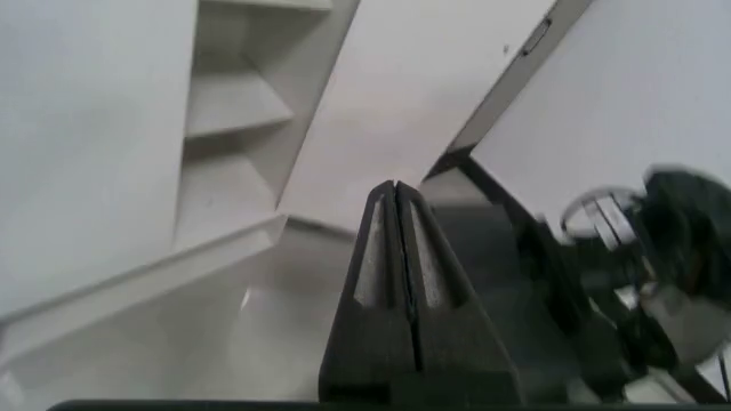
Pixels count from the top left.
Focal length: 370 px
Estimate how far from the lens the point at column 454, row 53 is. Answer in a sentence.
=> In camera coordinates, the point at column 454, row 53 has a depth of 66.8 centimeters.
Estimate how far from the lens the point at column 319, row 63 is. Answer in a sentence.
=> The photo places the point at column 319, row 63 at a depth of 60.4 centimeters.
Who's closer to the camera, the point at column 35, row 300 or the point at column 457, row 123? Answer in a sentence.
=> Comparing the point at column 35, row 300 and the point at column 457, row 123, the smaller distance from the camera belongs to the point at column 35, row 300.
